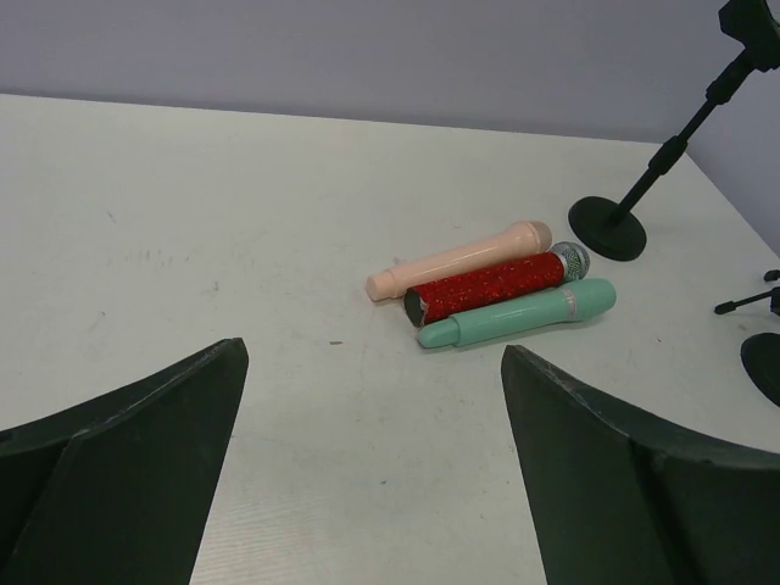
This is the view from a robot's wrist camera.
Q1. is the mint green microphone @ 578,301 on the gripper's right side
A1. yep

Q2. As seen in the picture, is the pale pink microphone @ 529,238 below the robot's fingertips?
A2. nope

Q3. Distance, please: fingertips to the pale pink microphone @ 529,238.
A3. 0.429 meters

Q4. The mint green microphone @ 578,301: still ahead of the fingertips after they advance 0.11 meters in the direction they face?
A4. yep

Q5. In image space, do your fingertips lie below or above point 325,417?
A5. above

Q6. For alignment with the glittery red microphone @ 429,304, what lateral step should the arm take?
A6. right: 0.042 meters

